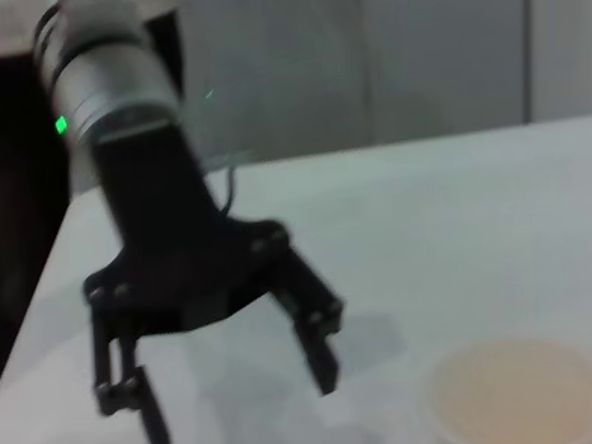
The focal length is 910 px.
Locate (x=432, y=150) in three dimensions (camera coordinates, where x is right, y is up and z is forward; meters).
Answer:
(0.117, 0.061, 0.776)

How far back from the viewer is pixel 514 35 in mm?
1695

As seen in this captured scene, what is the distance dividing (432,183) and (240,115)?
40.34 inches

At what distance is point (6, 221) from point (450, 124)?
856 mm

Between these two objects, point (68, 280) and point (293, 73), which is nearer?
point (68, 280)

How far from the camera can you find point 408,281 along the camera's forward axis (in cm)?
60.0

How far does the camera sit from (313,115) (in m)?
1.726

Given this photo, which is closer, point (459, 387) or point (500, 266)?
point (459, 387)

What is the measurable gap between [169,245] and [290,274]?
5.2 centimetres

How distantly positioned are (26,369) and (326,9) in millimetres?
1182

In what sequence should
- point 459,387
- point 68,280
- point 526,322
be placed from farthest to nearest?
point 68,280 → point 526,322 → point 459,387

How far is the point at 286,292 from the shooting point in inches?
15.10

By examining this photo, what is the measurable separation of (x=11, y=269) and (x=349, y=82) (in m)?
0.688

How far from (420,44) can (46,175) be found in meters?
0.723

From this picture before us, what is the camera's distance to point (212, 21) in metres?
1.628

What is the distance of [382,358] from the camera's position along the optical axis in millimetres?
532

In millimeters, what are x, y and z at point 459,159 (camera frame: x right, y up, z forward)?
(136, 52, 757)

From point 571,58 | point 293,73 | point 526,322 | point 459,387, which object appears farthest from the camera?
point 293,73

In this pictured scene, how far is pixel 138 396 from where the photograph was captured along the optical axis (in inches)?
14.40

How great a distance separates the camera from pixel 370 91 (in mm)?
1715

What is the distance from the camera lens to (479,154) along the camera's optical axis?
29.89 inches

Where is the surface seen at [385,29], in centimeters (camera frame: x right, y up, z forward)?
(16.3, 34.9, 165.5)

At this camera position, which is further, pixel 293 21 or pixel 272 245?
pixel 293 21
